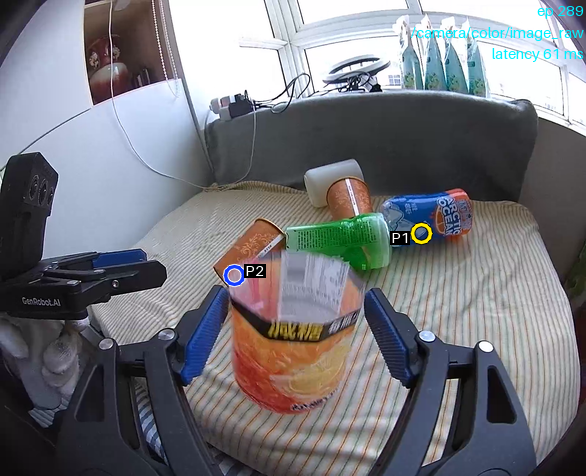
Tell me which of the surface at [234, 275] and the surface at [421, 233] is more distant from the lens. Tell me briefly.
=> It would be the surface at [421, 233].
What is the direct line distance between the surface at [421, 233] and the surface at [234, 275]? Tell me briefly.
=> I get 23.3 cm.
